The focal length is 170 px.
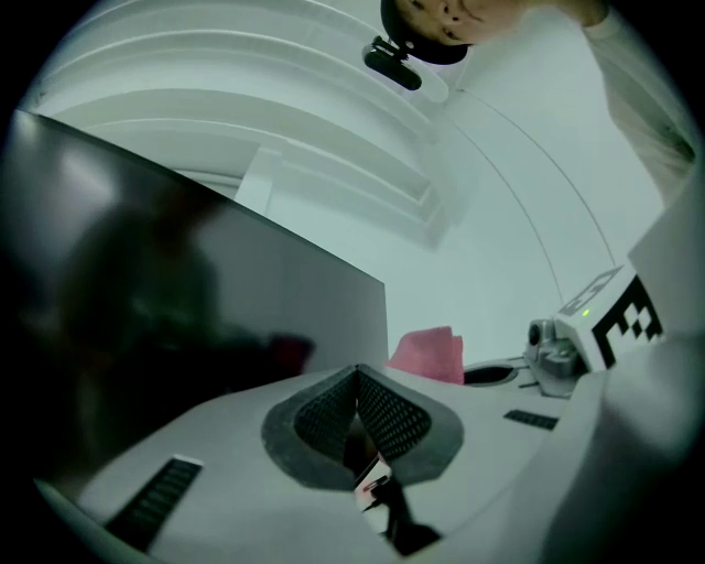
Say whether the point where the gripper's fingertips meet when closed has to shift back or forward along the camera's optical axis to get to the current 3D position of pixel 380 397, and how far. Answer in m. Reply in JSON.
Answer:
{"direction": "back", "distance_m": 0.032}

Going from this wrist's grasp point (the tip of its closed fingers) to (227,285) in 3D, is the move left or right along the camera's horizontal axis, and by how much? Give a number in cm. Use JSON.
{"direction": "left", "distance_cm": 9.5}

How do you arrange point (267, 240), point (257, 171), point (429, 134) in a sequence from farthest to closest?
point (429, 134) → point (257, 171) → point (267, 240)

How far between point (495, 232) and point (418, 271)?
0.46 meters

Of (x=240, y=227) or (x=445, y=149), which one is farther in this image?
(x=445, y=149)

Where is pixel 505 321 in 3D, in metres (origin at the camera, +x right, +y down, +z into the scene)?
(0.689, 0.174, 0.592)

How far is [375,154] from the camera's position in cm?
72.6

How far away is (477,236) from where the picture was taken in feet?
2.39

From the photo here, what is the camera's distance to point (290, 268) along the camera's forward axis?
0.15m

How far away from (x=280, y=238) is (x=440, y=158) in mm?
1319

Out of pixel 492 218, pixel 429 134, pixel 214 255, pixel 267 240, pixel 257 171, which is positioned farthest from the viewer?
pixel 429 134

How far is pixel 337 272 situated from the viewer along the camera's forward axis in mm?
213

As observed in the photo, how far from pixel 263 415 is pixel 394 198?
99.4 cm

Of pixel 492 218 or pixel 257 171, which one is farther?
pixel 492 218

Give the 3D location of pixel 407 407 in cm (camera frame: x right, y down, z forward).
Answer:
(2.3, 5.4, 6.1)

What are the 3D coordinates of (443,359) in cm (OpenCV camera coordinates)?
(7.2, 6.1, 11.6)

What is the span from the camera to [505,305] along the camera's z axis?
602mm

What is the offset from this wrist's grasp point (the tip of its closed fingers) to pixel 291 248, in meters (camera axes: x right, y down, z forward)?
(-0.068, -0.087, 0.044)

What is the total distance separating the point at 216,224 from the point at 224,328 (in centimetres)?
7.3

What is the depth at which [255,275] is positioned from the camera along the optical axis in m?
0.12

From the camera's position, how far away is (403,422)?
0.06 metres

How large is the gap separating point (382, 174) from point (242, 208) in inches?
37.00

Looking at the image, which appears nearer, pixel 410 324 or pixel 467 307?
pixel 410 324

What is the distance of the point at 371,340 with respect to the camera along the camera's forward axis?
0.874 ft

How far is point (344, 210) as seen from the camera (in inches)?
23.81

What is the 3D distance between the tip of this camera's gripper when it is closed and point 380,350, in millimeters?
201

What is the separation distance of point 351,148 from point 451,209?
2.116 ft
